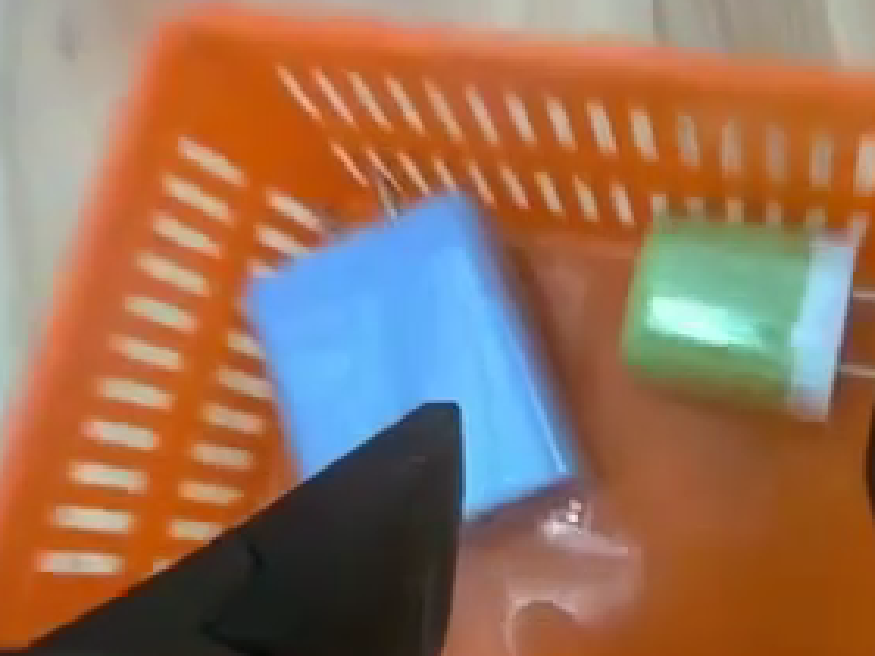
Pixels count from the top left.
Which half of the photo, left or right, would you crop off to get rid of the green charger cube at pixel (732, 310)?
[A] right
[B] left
[A]

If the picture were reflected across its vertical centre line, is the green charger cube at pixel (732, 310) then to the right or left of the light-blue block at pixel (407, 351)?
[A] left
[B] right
[A]

